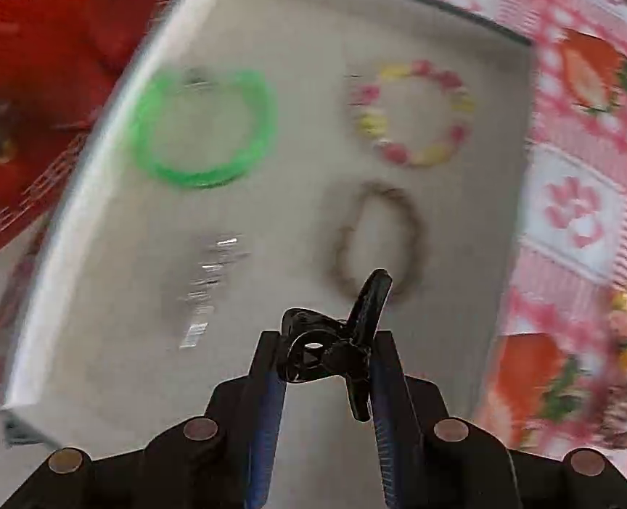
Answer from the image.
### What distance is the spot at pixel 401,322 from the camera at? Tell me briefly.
The depth is 218 mm.

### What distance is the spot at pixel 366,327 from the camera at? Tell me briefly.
The depth is 122 mm.

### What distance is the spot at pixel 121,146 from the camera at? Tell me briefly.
The depth is 221 mm.

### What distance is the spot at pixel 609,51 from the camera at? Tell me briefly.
The depth is 273 mm.

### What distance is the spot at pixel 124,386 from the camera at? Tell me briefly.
The depth is 204 mm.

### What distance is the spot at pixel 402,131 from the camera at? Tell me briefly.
The depth is 238 mm.

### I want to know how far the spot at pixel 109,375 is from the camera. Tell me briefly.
About 204 mm from the camera.

